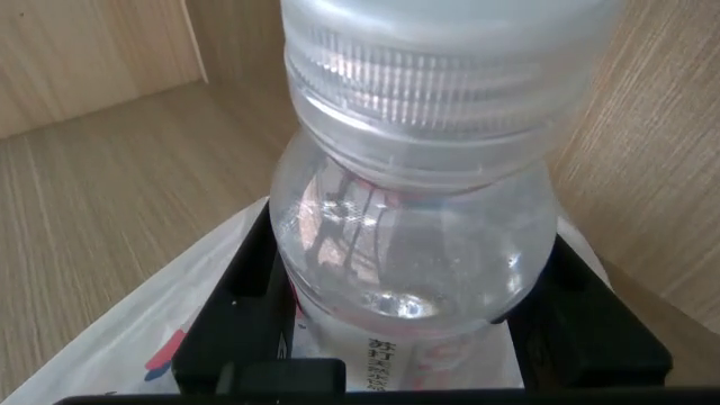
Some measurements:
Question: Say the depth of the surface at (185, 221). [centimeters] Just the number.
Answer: 30.7

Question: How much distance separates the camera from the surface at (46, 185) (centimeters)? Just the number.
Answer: 33.6

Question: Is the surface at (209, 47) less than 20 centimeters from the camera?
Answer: No.

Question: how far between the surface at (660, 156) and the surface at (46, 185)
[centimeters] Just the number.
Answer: 49.6

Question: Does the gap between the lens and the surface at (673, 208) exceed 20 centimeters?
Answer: Yes.

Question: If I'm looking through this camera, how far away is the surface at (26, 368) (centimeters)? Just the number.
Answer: 22.4

